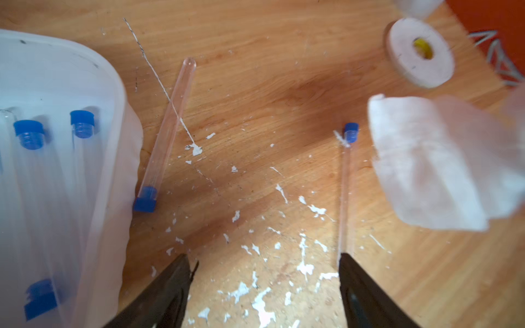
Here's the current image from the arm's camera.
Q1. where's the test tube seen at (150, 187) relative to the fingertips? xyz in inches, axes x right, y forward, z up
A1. (-4.3, 3.0, 1.0)

